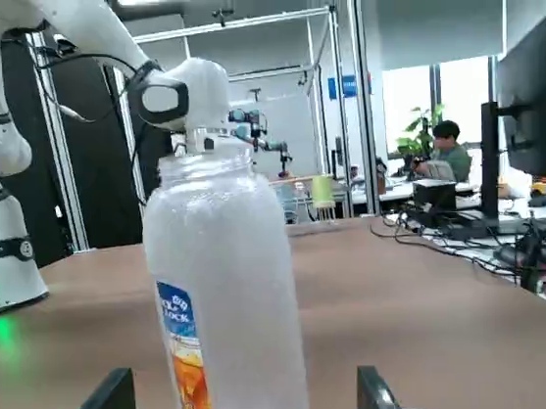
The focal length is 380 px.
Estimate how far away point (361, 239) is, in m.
1.07
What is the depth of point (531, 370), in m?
0.38
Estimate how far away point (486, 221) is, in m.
0.92
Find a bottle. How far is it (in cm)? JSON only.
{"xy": [217, 247], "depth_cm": 20.3}
